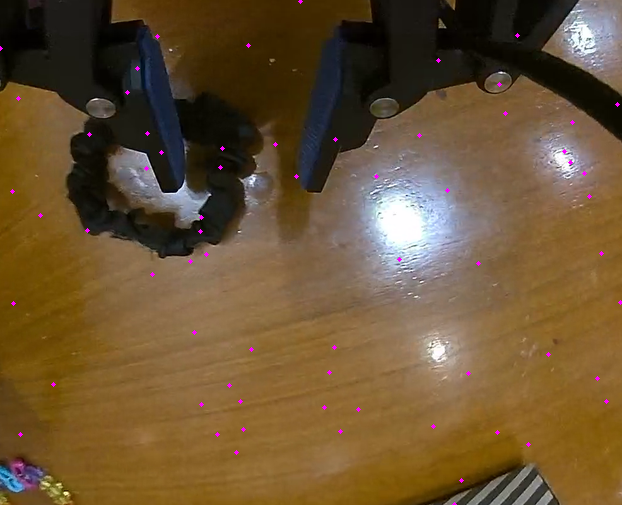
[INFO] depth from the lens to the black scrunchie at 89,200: 5 in
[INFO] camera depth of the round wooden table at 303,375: 6 in
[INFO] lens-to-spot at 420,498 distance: 6 in
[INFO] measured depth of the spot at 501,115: 5 in
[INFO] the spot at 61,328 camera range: 5 in
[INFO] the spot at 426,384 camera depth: 6 in
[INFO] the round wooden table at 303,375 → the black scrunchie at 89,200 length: 4 in
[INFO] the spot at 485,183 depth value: 5 in
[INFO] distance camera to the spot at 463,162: 5 in
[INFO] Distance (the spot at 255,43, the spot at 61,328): 6 in
